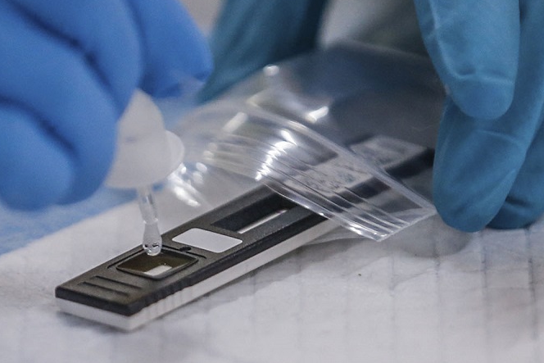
From where the picture was taken, the dropper tube is about 19 cm away.
A straight line from the rapid test cassette at pixel <215, 250> to the clear plastic wrapper at pixel <321, 138> would be 3 cm long.
The distance from the camera to the clear plastic wrapper is 22 cm.
The point at <491, 156> lies at a distance from the dropper tube at pixel <145, 161> of about 5 cm.
The z-distance from the camera to the rapid test cassette is 20 cm.
